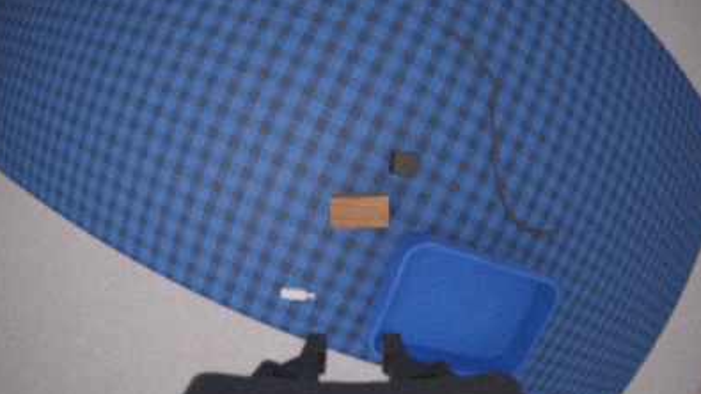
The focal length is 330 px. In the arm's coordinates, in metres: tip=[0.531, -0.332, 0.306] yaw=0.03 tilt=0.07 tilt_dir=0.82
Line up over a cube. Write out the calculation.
Cube: pixel (403, 164)
Going straight down, the gripper lands at: (343, 223)
Gap right in the picture ≈ 0.069 m
Gap up in the picture ≈ 0.076 m
Picture right, in the arm's axes = (cos(yaw), sin(yaw)) = (cos(0.03), sin(0.03)) = (1.000, 0.030)
Picture up, in the arm's axes = (-sin(yaw), cos(yaw)) = (-0.030, 1.000)
Move = gap right * picture right + gap up * picture up = 0.069 * (1.000, 0.030) + 0.076 * (-0.030, 1.000) = (0.067, 0.078) m
Goal = tip + move = (0.531, -0.332) + (0.067, 0.078) = (0.598, -0.254) m
Length of the move = sqrt(0.067^2 + 0.078^2) = 0.103 m
Lined up already (within 0.02 m)? 0.103 >= 0.02, so no
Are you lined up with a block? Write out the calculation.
Block: pixel (359, 210)
Going straight down, the gripper lands at: (343, 223)
Gap right in the picture ≈ 0.018 m
Gap up in the picture ≈ 0.024 m
Picture right, in the arm's axes = (cos(yaw), sin(yaw)) = (cos(0.03), sin(0.03)) = (1.000, 0.030)
Picture up, in the arm's axes = (-sin(yaw), cos(yaw)) = (-0.030, 1.000)
Move = gap right * picture right + gap up * picture up = 0.018 * (1.000, 0.030) + 0.024 * (-0.030, 1.000) = (0.017, 0.025) m
Goal = tip + move = (0.531, -0.332) + (0.017, 0.025) = (0.548, -0.307) m
Length of the move = sqrt(0.017^2 + 0.025^2) = 0.030 m
Lined up (within 0.02 m)? 0.030 >= 0.02, so no
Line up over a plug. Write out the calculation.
Plug: pixel (297, 293)
Going straight down, the gripper lands at: (343, 223)
Gap right in the picture ≈ -0.062 m
Gap up in the picture ≈ -0.091 m
Picture right, in the arm's axes = (cos(yaw), sin(yaw)) = (cos(0.03), sin(0.03)) = (1.000, 0.030)
Picture up, in the arm's axes = (-sin(yaw), cos(yaw)) = (-0.030, 1.000)
Move = gap right * picture right + gap up * picture up = -0.062 * (1.000, 0.030) + (-0.091) * (-0.030, 1.000) = (-0.059, -0.093) m
Goal = tip + move = (0.531, -0.332) + (-0.059, -0.093) = (0.472, -0.425) m
Length of the move = sqrt((-0.059)^2 + (-0.093)^2) = 0.110 m
Lined up already (within 0.02 m)? 0.110 >= 0.02, so no
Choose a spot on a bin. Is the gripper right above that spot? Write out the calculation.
Bin: pixel (460, 306)
Going straight down, the gripper lands at: (343, 223)
Gap right in the picture ≈ 0.167 m
Gap up in the picture ≈ -0.124 m
Picture right, in the arm's axes = (cos(yaw), sin(yaw)) = (cos(0.03), sin(0.03)) = (1.000, 0.030)
Picture up, in the arm's axes = (-sin(yaw), cos(yaw)) = (-0.030, 1.000)
Move = gap right * picture right + gap up * picture up = 0.167 * (1.000, 0.030) + (-0.124) * (-0.030, 1.000) = (0.171, -0.119) m
Goal = tip + move = (0.531, -0.332) + (0.171, -0.119) = (0.702, -0.451) m
Length of the move = sqrt(0.171^2 + (-0.119)^2) = 0.208 m
Lined up (within 0.02 m)? 0.208 >= 0.02, so no
